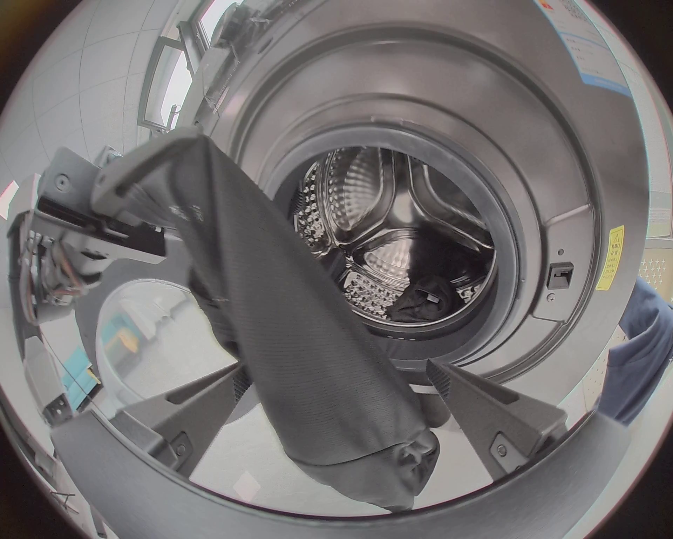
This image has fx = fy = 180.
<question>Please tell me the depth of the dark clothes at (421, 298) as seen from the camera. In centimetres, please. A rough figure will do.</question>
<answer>32 centimetres, roughly.</answer>
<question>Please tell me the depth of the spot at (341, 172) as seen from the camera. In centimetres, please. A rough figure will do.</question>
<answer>43 centimetres, roughly.</answer>
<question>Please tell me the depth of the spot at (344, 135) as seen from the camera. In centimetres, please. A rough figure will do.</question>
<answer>12 centimetres, roughly.</answer>
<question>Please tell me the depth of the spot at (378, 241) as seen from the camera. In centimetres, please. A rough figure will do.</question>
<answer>50 centimetres, roughly.</answer>
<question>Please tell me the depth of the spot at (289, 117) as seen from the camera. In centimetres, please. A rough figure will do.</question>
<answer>13 centimetres, roughly.</answer>
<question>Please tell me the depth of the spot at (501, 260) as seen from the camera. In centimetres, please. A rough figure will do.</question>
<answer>11 centimetres, roughly.</answer>
